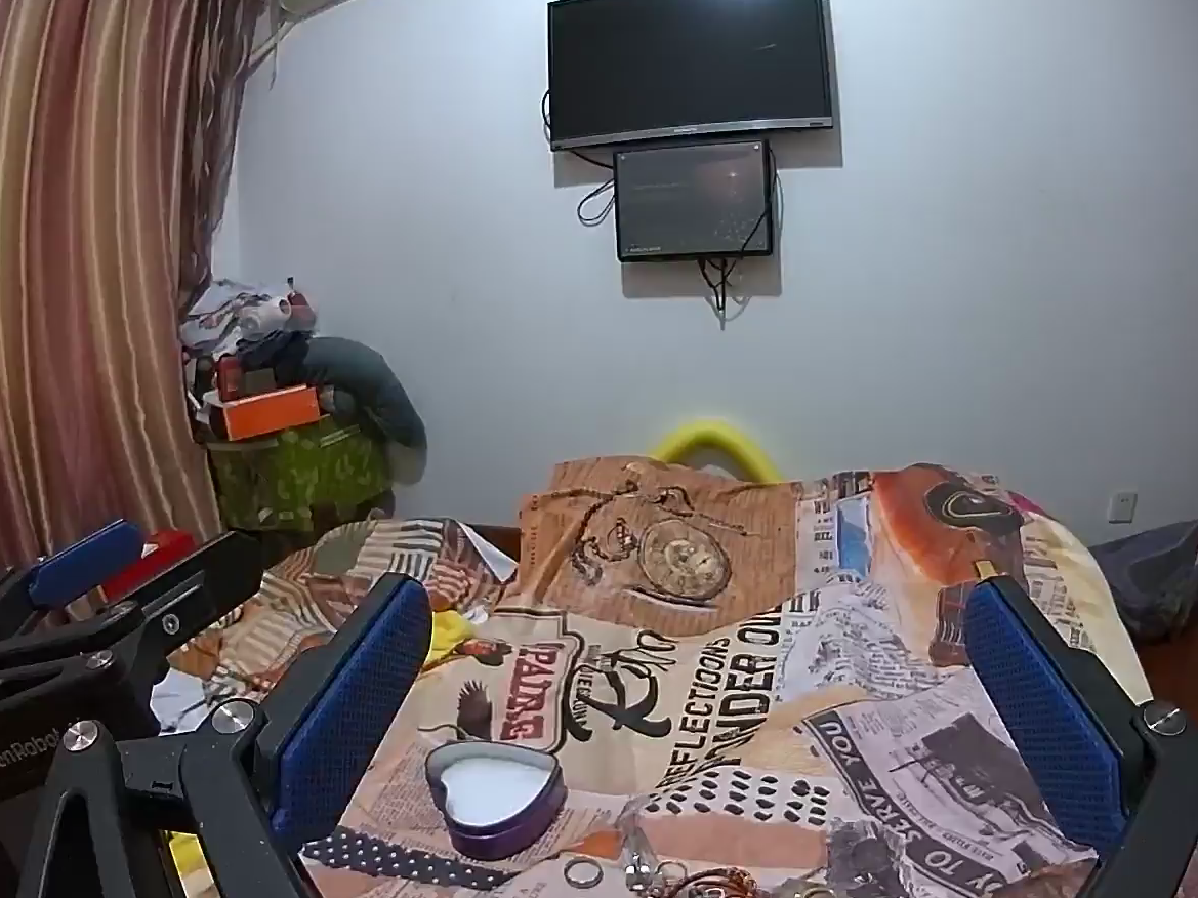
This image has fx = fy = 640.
After mirroring the image left-to-right, is the dark polka-dot strip on the left or right side?
right
For someone facing the lens head-on, which arm, right or left, would have to reach across their body to touch the dark polka-dot strip?
left
